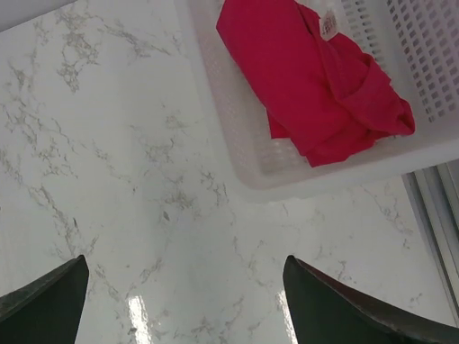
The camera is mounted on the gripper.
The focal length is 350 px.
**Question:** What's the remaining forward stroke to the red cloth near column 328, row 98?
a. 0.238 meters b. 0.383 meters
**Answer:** a.

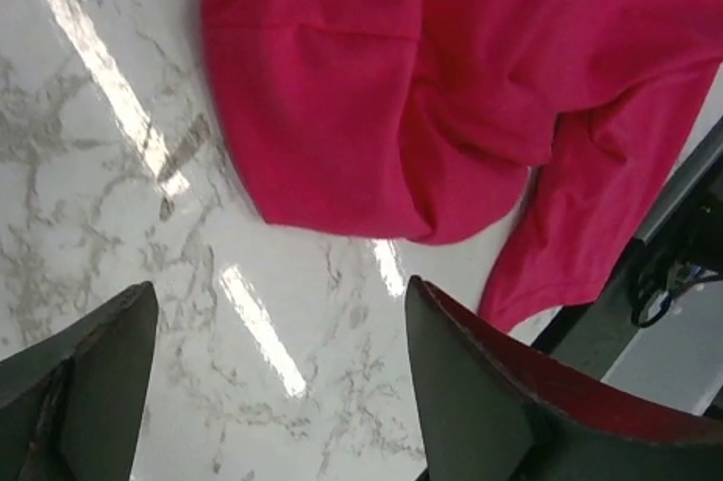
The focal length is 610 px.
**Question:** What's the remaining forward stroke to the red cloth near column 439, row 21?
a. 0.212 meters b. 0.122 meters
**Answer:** b.

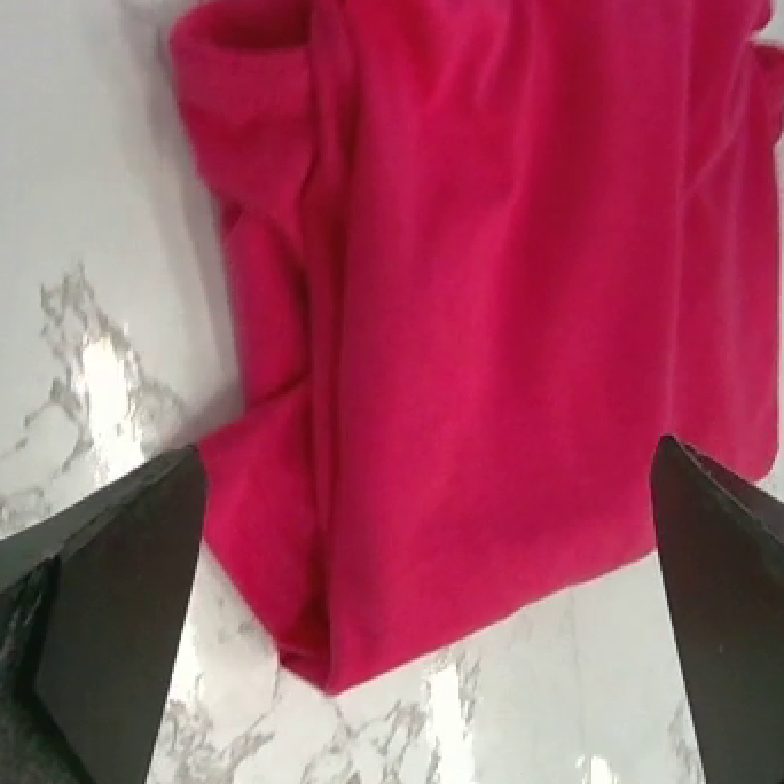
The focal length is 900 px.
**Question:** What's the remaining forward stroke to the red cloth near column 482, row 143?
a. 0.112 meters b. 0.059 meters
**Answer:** a.

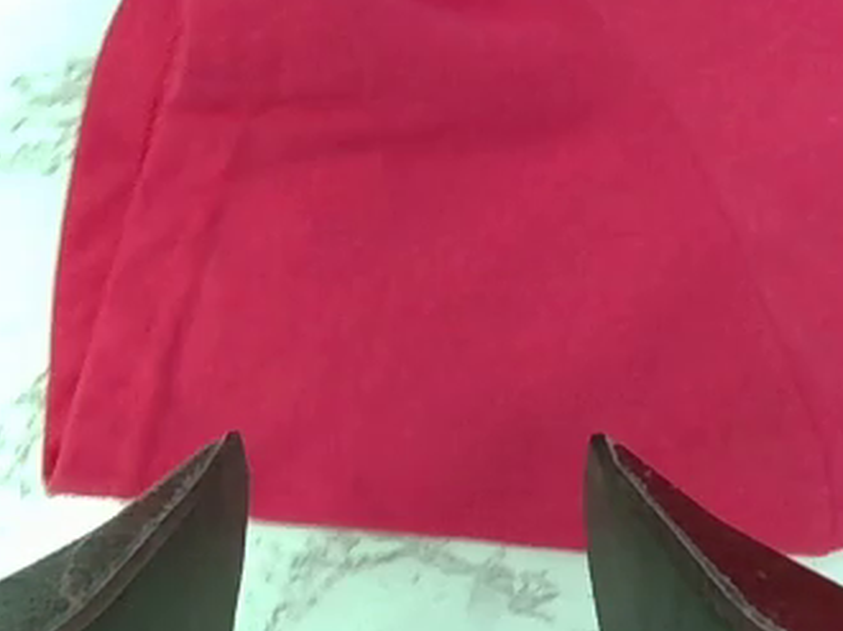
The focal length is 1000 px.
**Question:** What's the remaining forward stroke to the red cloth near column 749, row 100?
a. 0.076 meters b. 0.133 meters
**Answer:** b.

